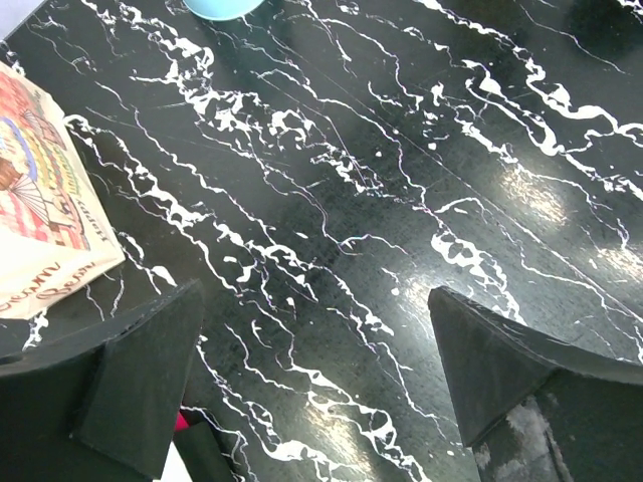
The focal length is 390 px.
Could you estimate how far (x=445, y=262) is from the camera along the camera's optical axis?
1.097 ft

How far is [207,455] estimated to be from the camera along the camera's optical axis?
30.9 cm

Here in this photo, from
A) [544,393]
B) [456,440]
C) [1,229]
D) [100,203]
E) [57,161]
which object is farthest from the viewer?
[100,203]

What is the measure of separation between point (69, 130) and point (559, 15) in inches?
19.61

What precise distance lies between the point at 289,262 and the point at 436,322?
217 millimetres

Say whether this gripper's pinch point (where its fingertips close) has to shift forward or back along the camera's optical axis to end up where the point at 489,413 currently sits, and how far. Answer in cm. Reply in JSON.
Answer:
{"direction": "back", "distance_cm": 5.0}

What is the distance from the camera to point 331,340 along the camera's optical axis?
0.33 meters

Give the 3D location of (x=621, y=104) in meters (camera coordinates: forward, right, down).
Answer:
(0.343, 0.264, -0.124)

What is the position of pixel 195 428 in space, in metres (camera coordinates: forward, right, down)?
(0.314, -0.103, 0.149)

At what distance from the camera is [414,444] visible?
31.0 centimetres

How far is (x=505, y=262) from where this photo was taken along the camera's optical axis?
1.079ft

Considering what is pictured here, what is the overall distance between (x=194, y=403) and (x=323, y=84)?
1.036ft

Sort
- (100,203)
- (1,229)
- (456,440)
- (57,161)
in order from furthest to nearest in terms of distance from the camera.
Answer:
(100,203) > (57,161) > (456,440) > (1,229)

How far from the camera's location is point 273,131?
0.38 meters

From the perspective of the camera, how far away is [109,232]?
367 mm

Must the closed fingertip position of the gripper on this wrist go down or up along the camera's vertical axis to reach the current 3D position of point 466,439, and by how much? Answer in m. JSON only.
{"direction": "down", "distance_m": 0.038}

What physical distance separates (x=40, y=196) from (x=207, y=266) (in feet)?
0.46

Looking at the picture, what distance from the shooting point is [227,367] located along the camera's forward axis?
338 millimetres

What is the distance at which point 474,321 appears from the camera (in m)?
0.11

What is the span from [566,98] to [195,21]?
1.233 feet

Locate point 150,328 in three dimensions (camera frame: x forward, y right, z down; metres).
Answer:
(0.102, -0.045, 0.022)

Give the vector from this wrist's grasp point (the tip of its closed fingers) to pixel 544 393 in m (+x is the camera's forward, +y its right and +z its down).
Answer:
(-0.074, 0.045, 0.010)

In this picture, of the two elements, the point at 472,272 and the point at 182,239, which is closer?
the point at 472,272

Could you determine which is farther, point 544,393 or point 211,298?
point 211,298

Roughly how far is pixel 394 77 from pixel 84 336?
0.36m

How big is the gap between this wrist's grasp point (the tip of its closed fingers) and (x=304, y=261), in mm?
200

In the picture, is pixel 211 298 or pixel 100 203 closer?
pixel 211 298
